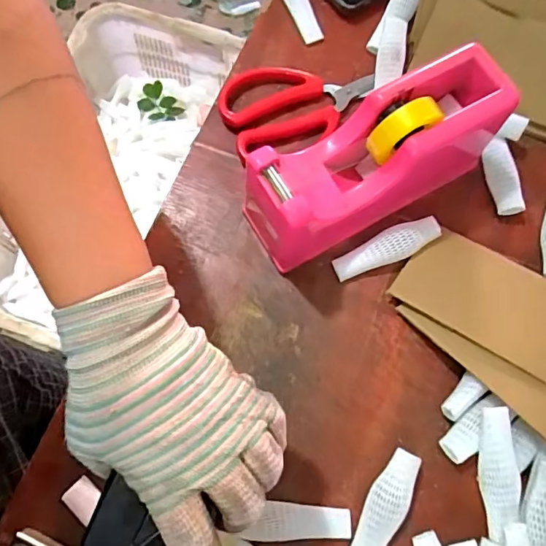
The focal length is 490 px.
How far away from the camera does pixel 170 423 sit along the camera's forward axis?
23.6 cm

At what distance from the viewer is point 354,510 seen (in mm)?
352

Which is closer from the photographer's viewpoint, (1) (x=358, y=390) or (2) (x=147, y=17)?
(1) (x=358, y=390)

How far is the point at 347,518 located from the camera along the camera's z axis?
0.35m

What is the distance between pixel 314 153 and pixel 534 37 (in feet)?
0.84

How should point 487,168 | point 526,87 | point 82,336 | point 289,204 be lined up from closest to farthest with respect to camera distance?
point 82,336 → point 289,204 → point 487,168 → point 526,87

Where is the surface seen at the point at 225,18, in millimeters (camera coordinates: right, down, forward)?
(-137, -739, 1434)

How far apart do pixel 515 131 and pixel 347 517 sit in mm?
337

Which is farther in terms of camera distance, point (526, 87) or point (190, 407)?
point (526, 87)

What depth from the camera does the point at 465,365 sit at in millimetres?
367

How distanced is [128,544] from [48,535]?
0.447 feet

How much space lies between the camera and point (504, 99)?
1.122 feet

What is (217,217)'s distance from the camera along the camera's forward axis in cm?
41.6

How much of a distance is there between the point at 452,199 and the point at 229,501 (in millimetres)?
307

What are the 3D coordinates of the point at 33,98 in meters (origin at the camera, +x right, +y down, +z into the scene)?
(-0.111, -0.081, 0.229)

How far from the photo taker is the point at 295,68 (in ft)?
1.49

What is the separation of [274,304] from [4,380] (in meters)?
0.27

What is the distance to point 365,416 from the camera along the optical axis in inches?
14.67

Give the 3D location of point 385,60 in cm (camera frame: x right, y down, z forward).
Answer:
(10.1, -19.0, 44.1)

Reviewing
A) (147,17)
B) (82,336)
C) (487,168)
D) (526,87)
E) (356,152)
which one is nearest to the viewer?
(82,336)

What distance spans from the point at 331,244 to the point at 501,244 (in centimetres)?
14.4

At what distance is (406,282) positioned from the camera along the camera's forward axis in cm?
38.9

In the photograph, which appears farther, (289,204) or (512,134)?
(512,134)
